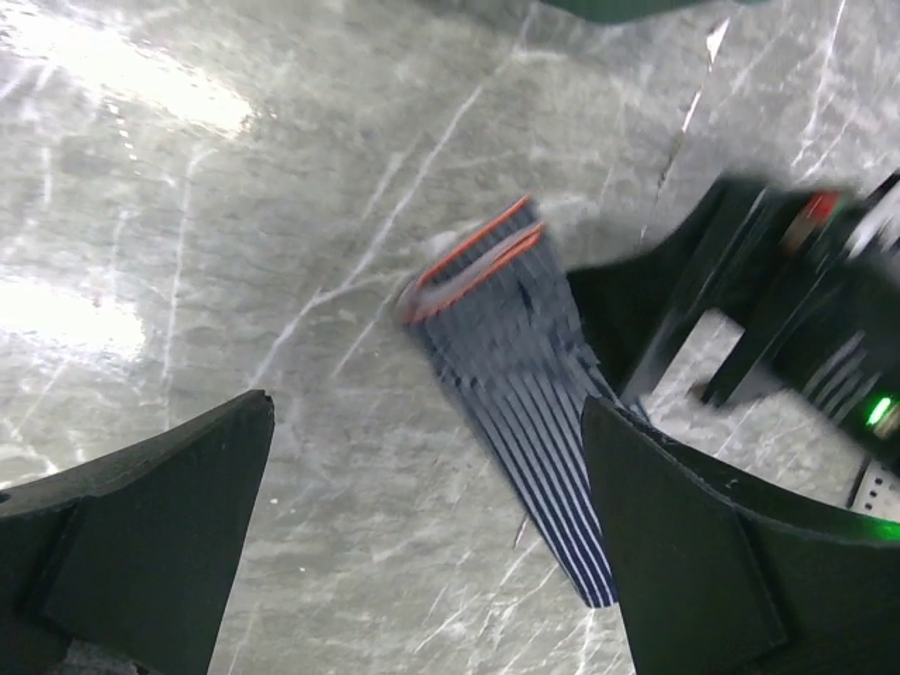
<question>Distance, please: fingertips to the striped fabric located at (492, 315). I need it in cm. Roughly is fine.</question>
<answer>14</answer>
